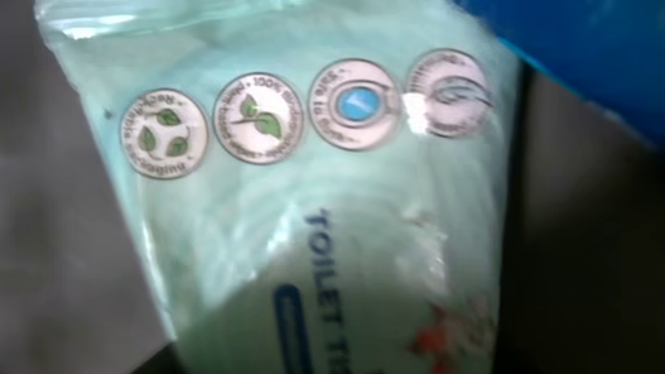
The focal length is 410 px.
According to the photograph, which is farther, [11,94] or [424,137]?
[11,94]

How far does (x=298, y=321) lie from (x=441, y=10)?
54 millimetres

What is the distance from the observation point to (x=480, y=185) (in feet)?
0.222

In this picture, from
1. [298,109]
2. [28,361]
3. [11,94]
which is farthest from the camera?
[28,361]

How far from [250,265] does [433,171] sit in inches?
1.31

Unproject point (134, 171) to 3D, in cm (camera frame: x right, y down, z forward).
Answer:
(-3.2, -0.3, 6.7)

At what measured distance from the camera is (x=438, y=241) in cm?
6.7

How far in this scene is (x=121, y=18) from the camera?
69 mm

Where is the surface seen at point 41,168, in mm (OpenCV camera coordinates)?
(-73, -5, 102)

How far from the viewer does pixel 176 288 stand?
0.229 ft

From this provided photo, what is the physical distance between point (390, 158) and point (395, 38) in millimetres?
19

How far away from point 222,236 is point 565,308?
0.074 m

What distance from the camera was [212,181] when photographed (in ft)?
0.216

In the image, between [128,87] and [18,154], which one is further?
[18,154]

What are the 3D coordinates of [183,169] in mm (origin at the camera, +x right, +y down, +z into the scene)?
(-24, -3, 66)

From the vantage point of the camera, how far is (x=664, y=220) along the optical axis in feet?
0.261

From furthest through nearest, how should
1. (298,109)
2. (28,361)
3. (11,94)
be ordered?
(28,361), (11,94), (298,109)

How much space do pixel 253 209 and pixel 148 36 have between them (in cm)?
3.4

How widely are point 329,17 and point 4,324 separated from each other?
0.417 ft

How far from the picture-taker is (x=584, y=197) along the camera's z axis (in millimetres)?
81

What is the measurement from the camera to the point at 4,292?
11.5cm

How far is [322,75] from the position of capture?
0.212 ft

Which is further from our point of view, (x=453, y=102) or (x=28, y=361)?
(x=28, y=361)
